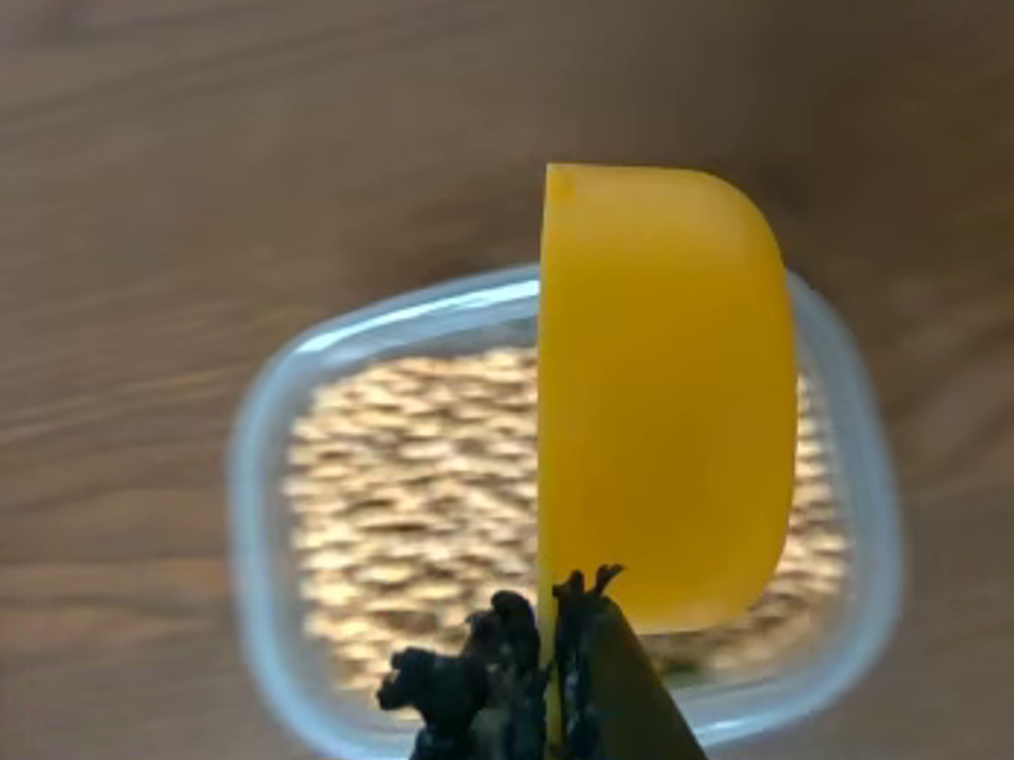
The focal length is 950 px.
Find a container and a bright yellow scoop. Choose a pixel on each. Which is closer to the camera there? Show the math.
Container: at (466, 317), depth ≈ 25.2 cm
Bright yellow scoop: at (667, 328), depth ≈ 11.7 cm
Depths: 11.7 < 25.2
Answer: bright yellow scoop
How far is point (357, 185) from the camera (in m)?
0.342
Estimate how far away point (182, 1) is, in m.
0.376
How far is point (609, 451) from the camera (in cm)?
11.2
